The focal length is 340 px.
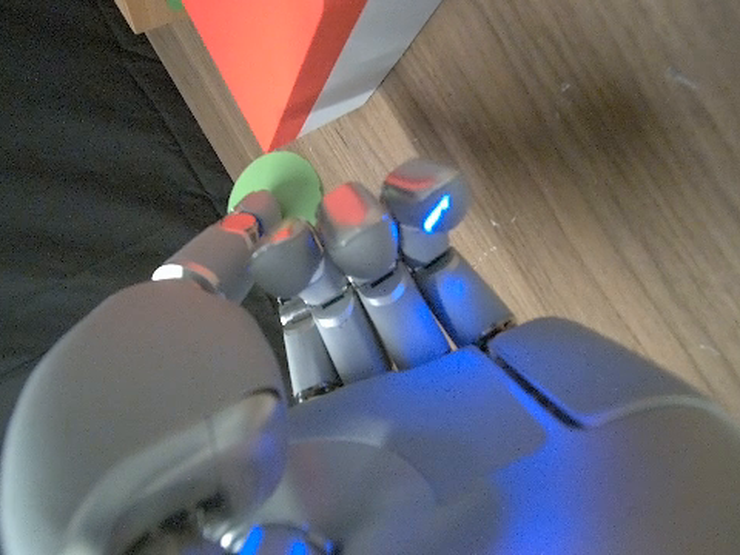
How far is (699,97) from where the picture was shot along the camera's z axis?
0.121 m

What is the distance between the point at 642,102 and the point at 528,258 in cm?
8.2

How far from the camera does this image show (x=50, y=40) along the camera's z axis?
0.562 metres

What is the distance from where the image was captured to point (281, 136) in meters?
0.192

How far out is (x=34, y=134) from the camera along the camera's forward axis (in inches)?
21.02

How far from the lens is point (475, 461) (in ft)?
0.196

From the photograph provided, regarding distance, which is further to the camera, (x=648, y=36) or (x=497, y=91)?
(x=497, y=91)

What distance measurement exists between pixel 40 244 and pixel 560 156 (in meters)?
0.729

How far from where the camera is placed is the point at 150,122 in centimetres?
60.6

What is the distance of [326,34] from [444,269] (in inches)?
3.66

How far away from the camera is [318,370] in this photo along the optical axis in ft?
0.353

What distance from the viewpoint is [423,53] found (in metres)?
0.185

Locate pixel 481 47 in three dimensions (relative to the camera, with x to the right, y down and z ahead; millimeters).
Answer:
(48, -94, 162)

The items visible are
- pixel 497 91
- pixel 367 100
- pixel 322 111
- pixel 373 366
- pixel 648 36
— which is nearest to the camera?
pixel 373 366

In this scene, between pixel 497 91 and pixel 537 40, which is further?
pixel 497 91

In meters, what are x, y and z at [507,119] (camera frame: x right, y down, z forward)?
(0.062, -0.067, 0.170)

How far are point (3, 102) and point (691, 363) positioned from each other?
2.952 ft

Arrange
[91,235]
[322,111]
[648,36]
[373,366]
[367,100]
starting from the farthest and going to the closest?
1. [91,235]
2. [367,100]
3. [322,111]
4. [648,36]
5. [373,366]

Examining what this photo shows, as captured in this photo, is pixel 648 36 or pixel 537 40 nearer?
pixel 648 36

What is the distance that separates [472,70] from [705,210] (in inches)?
4.03

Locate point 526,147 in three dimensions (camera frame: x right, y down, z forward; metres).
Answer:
(0.071, -0.055, 0.170)

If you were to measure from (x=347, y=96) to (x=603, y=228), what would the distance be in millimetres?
142

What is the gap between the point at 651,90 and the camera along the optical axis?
0.421ft
